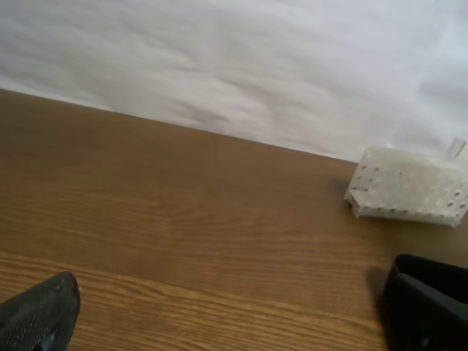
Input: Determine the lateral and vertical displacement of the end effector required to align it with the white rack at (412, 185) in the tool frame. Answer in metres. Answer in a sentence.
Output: To center the white rack at (412, 185) on the tool axis, the gripper moves 0.240 metres right and 0.140 metres down.
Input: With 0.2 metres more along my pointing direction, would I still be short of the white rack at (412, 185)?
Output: yes
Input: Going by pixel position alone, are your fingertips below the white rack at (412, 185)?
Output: Yes.
